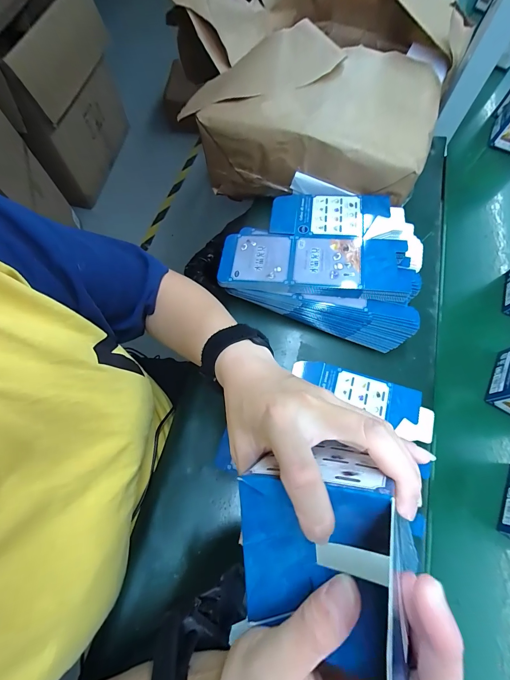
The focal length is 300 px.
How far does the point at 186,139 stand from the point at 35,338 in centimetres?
157.8

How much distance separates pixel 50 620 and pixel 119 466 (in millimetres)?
89

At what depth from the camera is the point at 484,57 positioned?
0.424 m

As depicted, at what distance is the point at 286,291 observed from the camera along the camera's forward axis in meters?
0.384

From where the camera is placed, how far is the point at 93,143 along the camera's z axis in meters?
1.386

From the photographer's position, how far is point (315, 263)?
0.381 metres

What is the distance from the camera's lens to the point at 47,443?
0.677ft

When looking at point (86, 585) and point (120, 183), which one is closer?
point (86, 585)

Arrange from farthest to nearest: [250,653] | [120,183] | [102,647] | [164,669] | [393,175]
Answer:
[120,183] → [393,175] → [102,647] → [164,669] → [250,653]

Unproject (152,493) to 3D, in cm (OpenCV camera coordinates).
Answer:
(-11.7, 17.6, 35.0)

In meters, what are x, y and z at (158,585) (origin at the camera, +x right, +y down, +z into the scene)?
(-0.099, 0.255, 0.319)

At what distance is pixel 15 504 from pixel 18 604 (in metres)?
0.052

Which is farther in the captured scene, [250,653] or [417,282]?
[417,282]

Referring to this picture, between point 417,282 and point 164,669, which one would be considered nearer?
point 164,669

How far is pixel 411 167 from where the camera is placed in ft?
1.223

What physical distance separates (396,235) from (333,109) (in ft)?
0.673

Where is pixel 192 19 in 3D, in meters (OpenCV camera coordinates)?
(-0.109, -0.567, 0.522)

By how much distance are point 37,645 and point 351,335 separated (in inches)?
14.97

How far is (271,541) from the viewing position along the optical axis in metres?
0.166

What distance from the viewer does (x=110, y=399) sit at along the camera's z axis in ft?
0.778

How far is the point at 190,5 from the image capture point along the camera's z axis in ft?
1.719

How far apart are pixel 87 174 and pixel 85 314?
1589mm

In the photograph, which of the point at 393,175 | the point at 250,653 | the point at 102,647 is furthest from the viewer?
the point at 393,175
